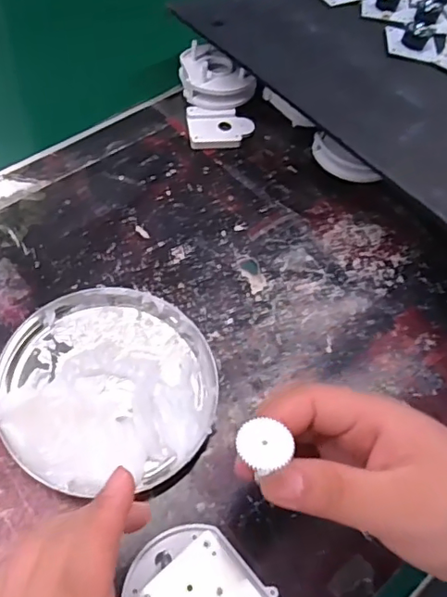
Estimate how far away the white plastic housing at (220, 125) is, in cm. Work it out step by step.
Edge pixels: (186, 127), (255, 127)
Real size ≈ 5.8 cm
Size in the image = 255 − 186 = 69 px
Focal length ≈ 540 px
Depth = focal length × real size / size in the image = 540 × 5.8 / 69 = 45.4 cm
